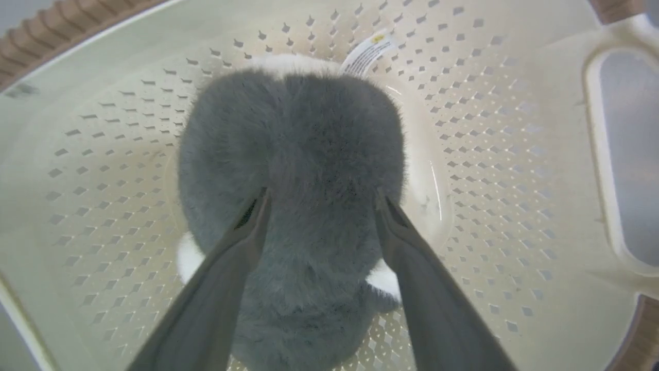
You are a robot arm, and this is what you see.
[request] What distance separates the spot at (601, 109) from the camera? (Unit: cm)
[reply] roughly 10.4 centimeters
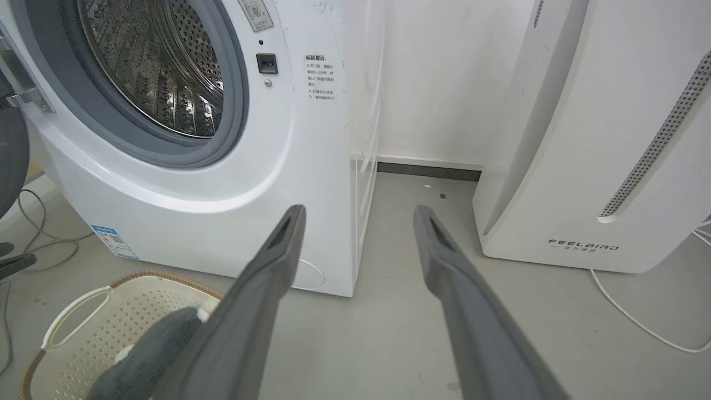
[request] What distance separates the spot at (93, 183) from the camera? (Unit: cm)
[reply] roughly 49.2 centimeters
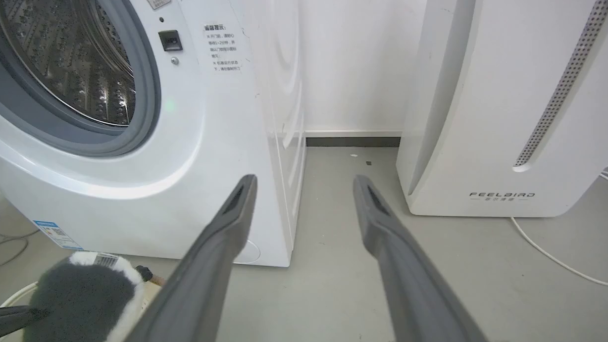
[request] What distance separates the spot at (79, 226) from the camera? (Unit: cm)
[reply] roughly 51.9 centimeters
